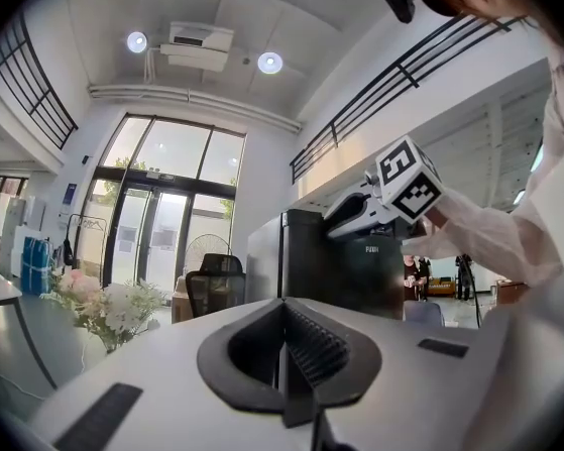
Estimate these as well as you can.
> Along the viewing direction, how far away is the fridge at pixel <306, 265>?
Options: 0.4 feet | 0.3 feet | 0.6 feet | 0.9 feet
0.9 feet
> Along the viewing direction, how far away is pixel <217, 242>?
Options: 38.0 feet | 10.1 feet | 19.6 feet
10.1 feet
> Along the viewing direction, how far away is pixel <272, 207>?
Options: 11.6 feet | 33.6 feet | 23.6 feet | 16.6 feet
11.6 feet
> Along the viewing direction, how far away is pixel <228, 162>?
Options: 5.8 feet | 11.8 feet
11.8 feet
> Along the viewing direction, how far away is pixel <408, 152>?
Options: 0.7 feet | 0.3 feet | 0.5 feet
0.5 feet
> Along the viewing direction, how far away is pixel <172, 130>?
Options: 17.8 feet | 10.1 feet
10.1 feet
